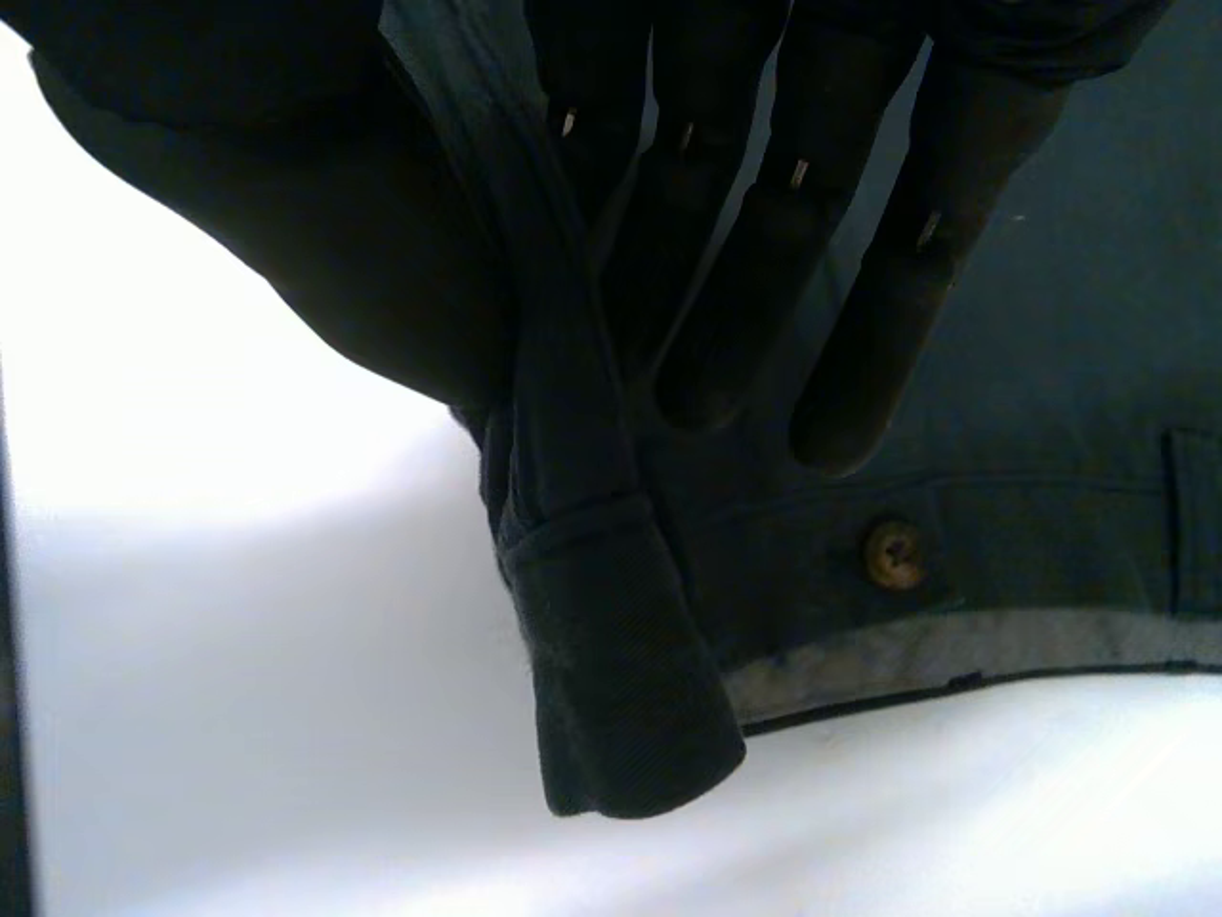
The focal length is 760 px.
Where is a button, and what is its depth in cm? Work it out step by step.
Location: (892, 554)
Edge pixels: (888, 520), (896, 590)
Span in the image = √((896 − 888)² + (590 − 520)²) = 70 px
Physical span ≈ 2.0 cm
Distance from the camera = focal length × physical span ÷ span in the image = 760 × 2.0 ÷ 70 = 21.7 cm
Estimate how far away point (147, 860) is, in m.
0.202
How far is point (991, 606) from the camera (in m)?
0.211
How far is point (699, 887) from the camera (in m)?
0.194
